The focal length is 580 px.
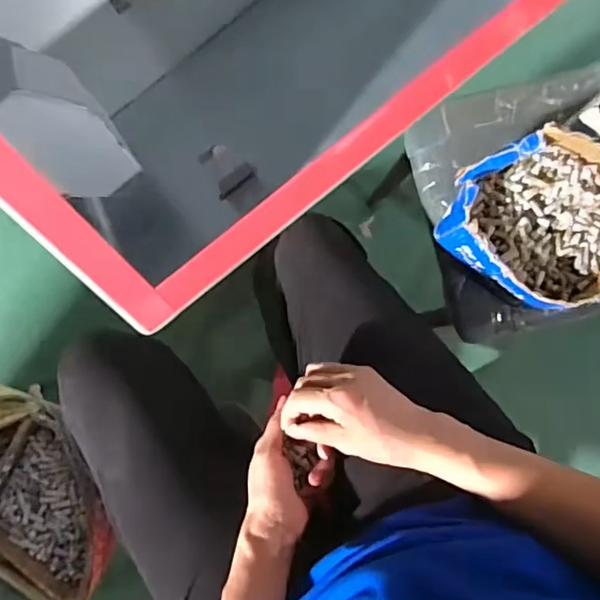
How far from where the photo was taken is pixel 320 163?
0.247m

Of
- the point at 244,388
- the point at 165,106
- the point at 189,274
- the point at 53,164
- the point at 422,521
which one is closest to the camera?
the point at 189,274

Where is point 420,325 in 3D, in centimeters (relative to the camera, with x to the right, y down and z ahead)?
(11.8, 2.5, 56.5)

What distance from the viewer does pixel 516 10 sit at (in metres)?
0.250

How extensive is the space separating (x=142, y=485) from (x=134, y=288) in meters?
0.346

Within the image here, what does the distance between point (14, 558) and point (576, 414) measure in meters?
1.017

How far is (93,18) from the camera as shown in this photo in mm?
456

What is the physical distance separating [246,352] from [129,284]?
74.9 centimetres

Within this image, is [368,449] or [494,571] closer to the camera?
[494,571]

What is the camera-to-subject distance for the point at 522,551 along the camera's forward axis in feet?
1.290

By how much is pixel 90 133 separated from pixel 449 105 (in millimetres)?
466

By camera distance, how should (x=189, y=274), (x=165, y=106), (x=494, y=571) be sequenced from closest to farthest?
(x=189, y=274)
(x=494, y=571)
(x=165, y=106)

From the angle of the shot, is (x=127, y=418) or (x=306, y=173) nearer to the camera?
(x=306, y=173)

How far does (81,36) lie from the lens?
45.6 cm

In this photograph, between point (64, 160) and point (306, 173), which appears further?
point (64, 160)

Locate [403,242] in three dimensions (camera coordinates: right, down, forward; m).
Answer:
(0.200, -0.112, 1.117)

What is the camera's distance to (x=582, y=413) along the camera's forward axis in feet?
3.804

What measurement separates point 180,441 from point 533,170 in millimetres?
439

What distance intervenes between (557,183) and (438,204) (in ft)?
0.436

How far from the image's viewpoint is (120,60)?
18.67 inches

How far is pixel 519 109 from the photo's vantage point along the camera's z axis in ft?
2.070

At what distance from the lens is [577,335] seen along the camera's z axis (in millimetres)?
1168

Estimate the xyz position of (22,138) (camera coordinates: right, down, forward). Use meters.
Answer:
(-0.128, -0.074, 0.266)
